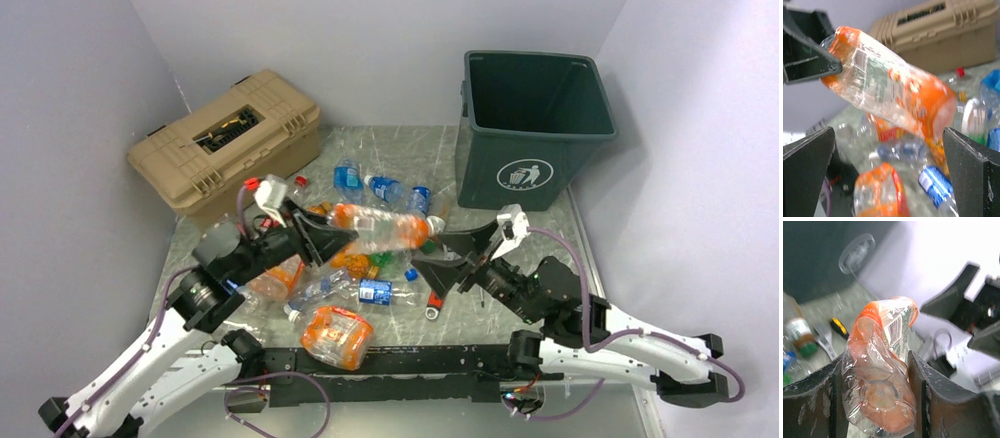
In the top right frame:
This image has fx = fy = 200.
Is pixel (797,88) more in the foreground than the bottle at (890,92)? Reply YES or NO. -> NO
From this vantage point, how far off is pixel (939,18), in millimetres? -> roughly 582 mm
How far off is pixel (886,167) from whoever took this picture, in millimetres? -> roughly 481 mm
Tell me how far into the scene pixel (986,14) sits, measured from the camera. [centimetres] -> roughly 53.8 cm
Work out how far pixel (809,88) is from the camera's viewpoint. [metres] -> roughly 0.772 m
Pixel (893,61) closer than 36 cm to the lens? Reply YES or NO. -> YES
